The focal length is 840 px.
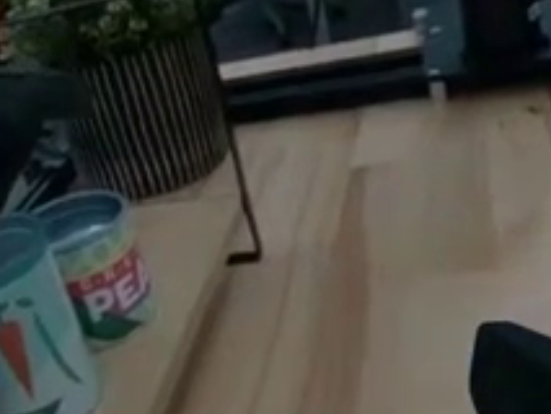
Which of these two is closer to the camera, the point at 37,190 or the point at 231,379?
the point at 231,379

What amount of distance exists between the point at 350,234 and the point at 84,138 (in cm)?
23.1

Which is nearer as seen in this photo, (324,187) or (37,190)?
(324,187)

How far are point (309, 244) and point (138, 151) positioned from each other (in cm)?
17.1

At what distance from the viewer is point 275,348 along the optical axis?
17.83 inches

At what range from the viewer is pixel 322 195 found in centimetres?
60.4

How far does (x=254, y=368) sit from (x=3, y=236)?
0.523 ft

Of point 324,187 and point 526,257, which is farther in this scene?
point 324,187

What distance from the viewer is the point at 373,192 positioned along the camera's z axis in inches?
23.29

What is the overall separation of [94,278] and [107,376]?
1.82 inches

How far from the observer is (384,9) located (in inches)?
136.64

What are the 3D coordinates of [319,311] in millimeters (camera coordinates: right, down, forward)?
(22, 58, 476)

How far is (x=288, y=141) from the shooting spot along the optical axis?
706 millimetres

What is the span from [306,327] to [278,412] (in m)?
0.068

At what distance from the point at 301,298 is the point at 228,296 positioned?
4.6 centimetres

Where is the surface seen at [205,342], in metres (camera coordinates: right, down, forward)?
(-0.040, 0.076, 0.471)

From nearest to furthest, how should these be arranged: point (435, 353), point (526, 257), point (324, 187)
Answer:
point (435, 353), point (526, 257), point (324, 187)

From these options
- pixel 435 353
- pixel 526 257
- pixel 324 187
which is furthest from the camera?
pixel 324 187

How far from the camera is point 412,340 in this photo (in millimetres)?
439

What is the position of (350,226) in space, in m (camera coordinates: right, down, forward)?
(0.046, 0.013, 0.557)

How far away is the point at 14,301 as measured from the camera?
0.316 meters

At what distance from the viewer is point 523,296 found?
0.453 metres

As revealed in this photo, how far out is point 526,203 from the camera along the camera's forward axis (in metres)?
0.535
